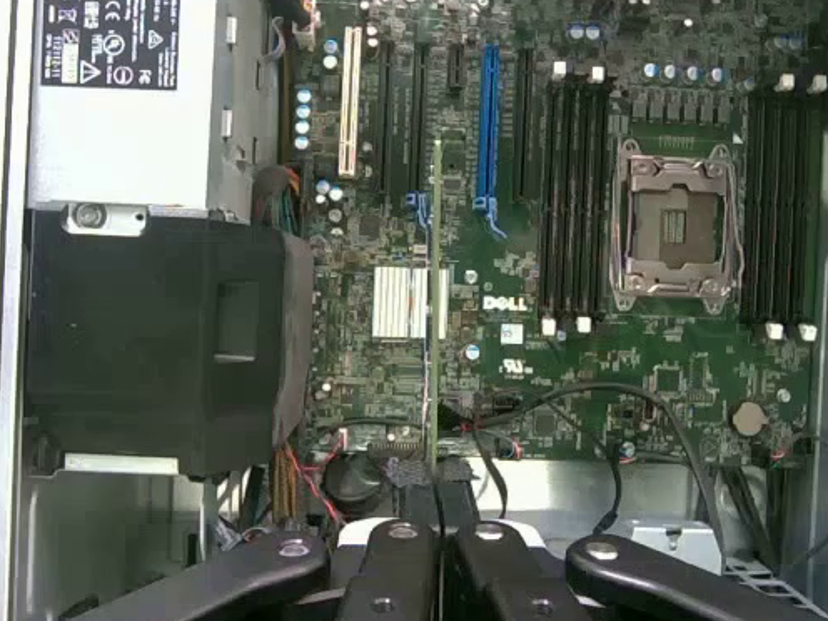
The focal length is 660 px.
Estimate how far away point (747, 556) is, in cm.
39.8
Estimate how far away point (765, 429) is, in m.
0.395
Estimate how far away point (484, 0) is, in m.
0.407
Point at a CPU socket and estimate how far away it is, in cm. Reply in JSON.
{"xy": [675, 236], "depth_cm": 39.6}
